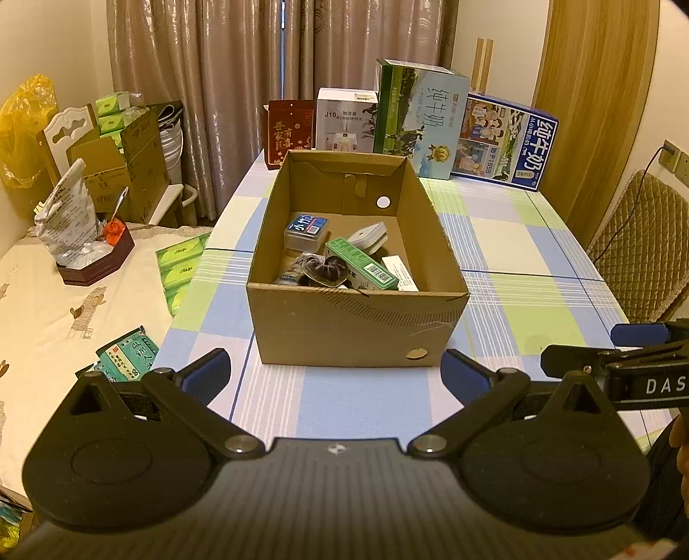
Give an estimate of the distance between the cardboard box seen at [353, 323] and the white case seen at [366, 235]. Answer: ~8.0 inches.
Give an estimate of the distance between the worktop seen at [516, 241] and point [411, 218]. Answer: ~10.5 inches.
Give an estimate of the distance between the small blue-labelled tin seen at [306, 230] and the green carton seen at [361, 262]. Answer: ~4.6 inches.
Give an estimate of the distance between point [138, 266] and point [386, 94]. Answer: ~33.3 inches.
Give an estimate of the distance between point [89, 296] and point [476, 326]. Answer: ~39.6 inches.
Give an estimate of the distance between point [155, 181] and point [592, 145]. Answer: ~66.1 inches.
